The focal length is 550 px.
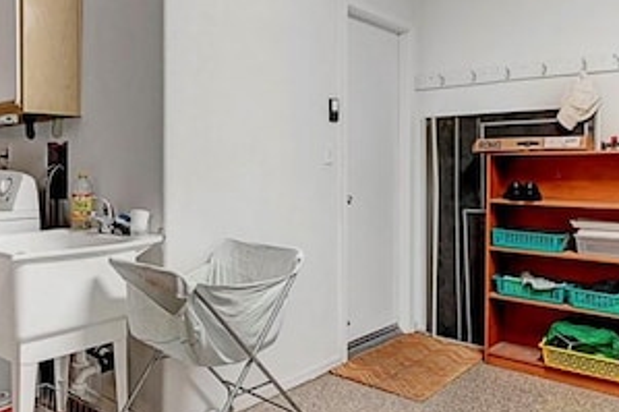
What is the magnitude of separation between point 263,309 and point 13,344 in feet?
2.86

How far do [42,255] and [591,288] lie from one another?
9.37 ft

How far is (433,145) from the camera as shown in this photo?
12.9 feet

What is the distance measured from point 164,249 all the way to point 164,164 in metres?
0.35

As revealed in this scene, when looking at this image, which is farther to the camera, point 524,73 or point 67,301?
point 524,73

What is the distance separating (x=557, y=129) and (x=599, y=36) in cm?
55

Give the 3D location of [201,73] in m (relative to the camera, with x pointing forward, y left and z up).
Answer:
(2.33, 0.48, 0.58)

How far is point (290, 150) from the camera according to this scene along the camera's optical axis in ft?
9.45

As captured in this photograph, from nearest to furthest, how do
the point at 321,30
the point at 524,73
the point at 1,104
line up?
the point at 1,104 < the point at 321,30 < the point at 524,73

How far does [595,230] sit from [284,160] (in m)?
1.70

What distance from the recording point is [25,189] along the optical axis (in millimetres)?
2425

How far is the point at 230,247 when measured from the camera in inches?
95.7

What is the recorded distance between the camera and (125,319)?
2137 mm

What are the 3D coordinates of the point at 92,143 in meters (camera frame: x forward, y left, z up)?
(2.47, 1.04, 0.30)

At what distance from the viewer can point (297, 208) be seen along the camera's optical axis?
2939 millimetres

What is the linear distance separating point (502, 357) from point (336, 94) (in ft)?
5.85

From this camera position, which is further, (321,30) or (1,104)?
(321,30)

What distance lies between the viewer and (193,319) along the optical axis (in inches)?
69.7

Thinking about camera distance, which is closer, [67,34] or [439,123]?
[67,34]

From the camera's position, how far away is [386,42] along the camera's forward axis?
381cm

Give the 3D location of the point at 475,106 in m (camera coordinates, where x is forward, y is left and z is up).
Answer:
(3.82, -1.01, 0.66)

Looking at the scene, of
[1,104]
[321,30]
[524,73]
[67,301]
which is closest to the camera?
[67,301]

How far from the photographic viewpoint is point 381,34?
12.3 feet
